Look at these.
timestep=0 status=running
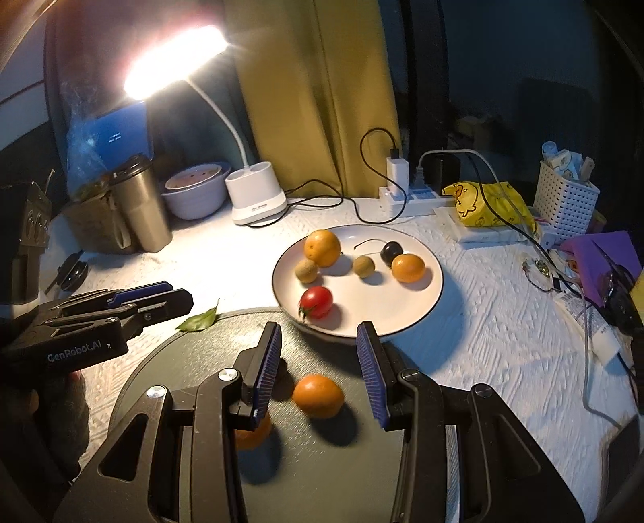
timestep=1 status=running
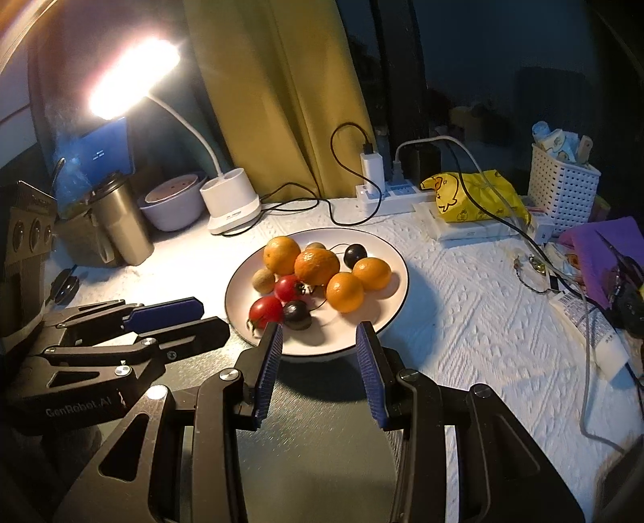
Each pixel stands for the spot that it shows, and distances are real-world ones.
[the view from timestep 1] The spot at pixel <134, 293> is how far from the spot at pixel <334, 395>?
34 centimetres.
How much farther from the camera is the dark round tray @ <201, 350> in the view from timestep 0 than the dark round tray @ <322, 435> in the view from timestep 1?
8 centimetres.
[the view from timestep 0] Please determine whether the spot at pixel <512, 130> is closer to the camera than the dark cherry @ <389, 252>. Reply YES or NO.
NO.
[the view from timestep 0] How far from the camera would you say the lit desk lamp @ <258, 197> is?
43 centimetres.
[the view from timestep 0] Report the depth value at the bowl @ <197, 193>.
39 centimetres.
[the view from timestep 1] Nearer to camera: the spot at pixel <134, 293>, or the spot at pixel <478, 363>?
The spot at pixel <478, 363>.
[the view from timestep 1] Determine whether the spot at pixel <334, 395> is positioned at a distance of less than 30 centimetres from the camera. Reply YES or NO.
YES.
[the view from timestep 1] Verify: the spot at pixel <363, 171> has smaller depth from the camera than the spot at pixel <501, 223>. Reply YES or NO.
NO.
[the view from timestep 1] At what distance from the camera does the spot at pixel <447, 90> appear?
32 centimetres.
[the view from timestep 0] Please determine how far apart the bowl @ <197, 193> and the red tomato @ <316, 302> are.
31 centimetres.
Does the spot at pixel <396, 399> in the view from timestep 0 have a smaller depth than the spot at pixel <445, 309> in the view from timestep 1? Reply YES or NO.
YES.
